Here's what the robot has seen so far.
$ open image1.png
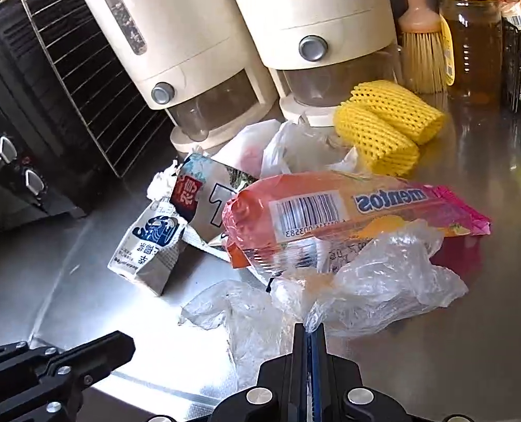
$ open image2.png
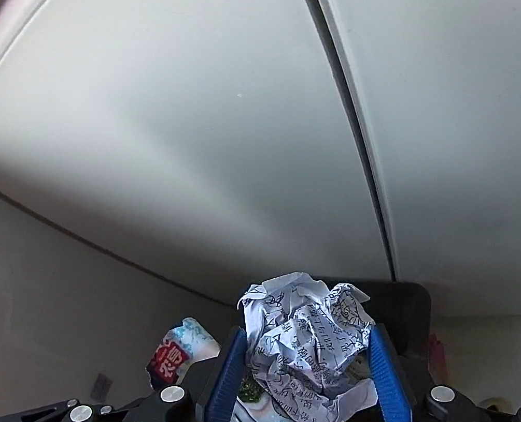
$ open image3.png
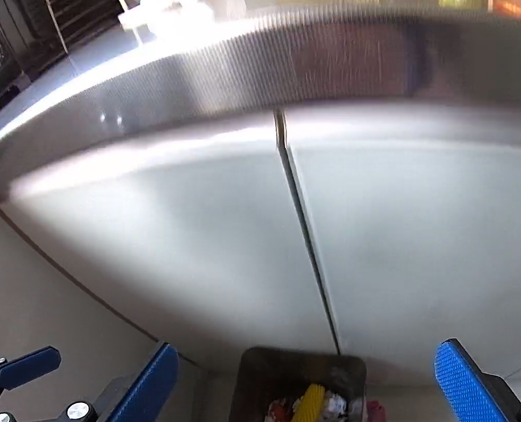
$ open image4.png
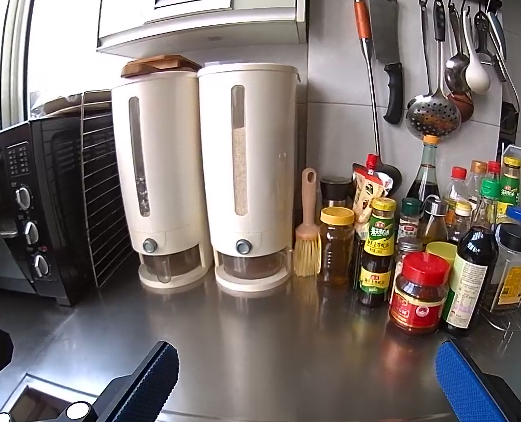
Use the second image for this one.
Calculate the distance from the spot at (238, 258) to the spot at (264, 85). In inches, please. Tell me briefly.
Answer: 10.0 in
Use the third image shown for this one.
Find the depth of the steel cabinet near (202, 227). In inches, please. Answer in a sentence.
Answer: It's 9.8 in away.
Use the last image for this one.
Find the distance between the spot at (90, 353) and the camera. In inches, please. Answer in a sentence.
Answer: The camera is 16.0 in from the spot at (90, 353).
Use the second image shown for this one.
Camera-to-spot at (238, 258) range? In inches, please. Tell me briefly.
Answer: 14.0 in from the camera.
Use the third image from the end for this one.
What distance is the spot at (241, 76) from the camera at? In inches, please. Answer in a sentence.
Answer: It's roughly 4.9 in from the lens.
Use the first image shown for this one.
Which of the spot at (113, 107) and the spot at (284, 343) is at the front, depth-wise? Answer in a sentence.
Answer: The spot at (284, 343) is nearer the lens.
